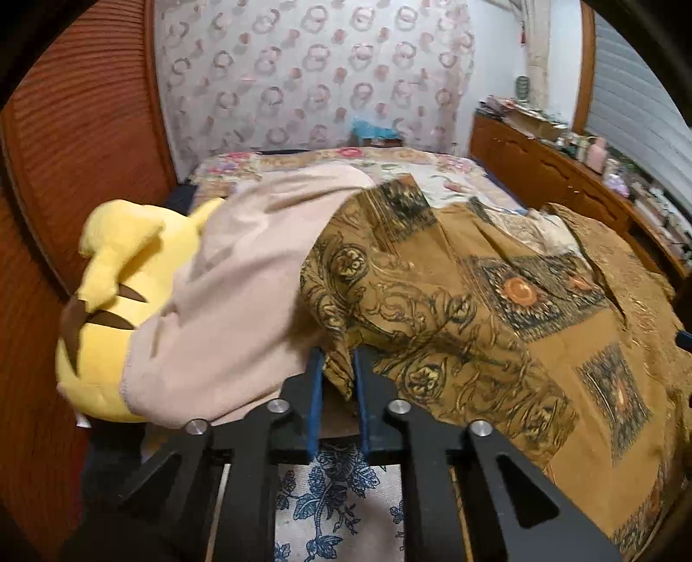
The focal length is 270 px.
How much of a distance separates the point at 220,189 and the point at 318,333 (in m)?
0.898

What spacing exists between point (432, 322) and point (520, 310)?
11.4 cm

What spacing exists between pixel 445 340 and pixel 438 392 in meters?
0.025

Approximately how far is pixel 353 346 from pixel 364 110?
6.308 ft

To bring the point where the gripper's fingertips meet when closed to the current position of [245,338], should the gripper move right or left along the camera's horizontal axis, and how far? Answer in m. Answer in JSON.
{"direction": "left", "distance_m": 0.048}

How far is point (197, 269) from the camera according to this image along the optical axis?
16.6cm

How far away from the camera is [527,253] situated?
22.1 centimetres

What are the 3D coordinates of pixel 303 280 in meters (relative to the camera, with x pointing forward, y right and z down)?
(0.131, -0.018, -0.005)

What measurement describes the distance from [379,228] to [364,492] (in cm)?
14.8

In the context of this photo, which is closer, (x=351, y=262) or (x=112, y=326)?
(x=351, y=262)

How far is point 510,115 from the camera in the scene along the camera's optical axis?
4.081 feet

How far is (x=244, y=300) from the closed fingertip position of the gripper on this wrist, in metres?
0.061

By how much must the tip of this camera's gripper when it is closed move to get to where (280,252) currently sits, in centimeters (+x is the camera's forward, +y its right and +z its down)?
(2.4, -3.4, -5.7)

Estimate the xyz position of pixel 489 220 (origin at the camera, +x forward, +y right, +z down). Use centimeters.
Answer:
(25.6, 16.7, -7.8)

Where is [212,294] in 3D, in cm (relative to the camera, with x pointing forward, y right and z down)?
(14.4, -7.4, 0.2)

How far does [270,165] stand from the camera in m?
1.028

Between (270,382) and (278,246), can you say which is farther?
(278,246)

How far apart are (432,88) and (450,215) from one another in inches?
74.24

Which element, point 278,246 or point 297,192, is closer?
point 278,246

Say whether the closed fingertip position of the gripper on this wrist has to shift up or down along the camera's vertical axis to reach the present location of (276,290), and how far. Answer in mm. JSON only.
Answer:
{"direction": "up", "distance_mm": 35}

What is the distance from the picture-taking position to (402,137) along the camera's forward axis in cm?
167.5

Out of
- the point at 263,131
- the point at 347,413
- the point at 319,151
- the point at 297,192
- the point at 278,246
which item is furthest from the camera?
the point at 263,131

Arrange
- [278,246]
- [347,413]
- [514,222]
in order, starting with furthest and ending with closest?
[514,222] > [278,246] > [347,413]

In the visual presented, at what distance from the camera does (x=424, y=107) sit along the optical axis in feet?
5.015

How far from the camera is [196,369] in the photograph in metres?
0.121

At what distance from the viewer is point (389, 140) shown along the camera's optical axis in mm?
1556

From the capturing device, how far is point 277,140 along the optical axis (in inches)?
63.04
